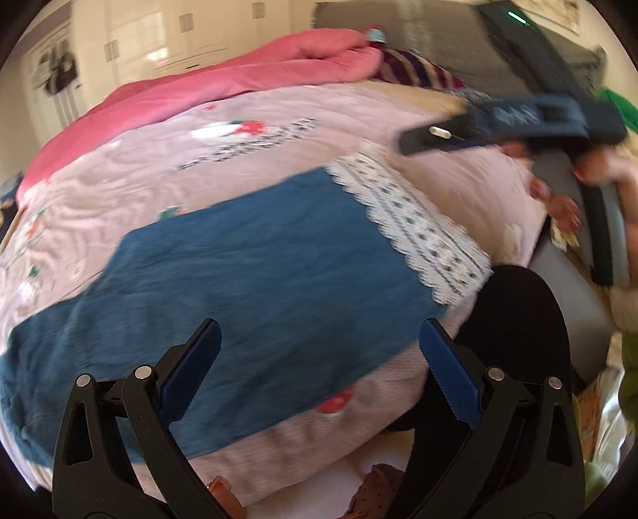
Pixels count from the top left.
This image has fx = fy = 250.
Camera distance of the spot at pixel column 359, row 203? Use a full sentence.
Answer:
The spot at pixel column 359, row 203 has a depth from the camera of 22.5 centimeters.
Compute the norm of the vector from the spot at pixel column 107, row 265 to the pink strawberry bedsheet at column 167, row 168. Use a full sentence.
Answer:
The segment joining the spot at pixel column 107, row 265 and the pink strawberry bedsheet at column 167, row 168 has a length of 22.5 centimeters.
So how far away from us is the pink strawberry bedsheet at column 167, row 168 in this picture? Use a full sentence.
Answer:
Seen from the camera, the pink strawberry bedsheet at column 167, row 168 lies at a depth of 33.5 centimeters.
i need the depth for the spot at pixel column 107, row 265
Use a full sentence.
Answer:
From the look of it, the spot at pixel column 107, row 265 is 17.8 centimeters from the camera.
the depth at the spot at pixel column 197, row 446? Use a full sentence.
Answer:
The spot at pixel column 197, row 446 is at a depth of 10.4 centimeters.
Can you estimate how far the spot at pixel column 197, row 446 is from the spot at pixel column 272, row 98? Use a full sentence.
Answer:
As the crow flies, the spot at pixel column 272, row 98 to the spot at pixel column 197, row 446 is 67.5 centimeters.
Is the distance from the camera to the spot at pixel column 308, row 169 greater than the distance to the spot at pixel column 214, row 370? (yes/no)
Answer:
yes
